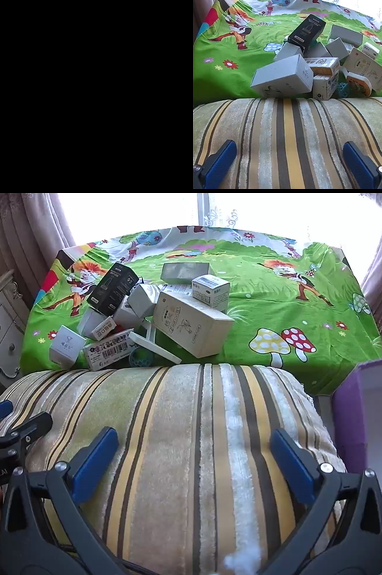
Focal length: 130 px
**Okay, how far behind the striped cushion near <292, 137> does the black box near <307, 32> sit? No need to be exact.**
roughly 0.11 m

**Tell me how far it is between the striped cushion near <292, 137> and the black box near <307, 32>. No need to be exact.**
roughly 0.19 m

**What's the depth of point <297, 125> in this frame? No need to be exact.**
roughly 0.12 m

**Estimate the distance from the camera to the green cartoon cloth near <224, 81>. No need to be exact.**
roughly 0.21 m

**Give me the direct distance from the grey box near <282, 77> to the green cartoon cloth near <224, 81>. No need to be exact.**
roughly 0.13 m

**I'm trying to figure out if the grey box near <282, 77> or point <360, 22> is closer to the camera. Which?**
the grey box near <282, 77>

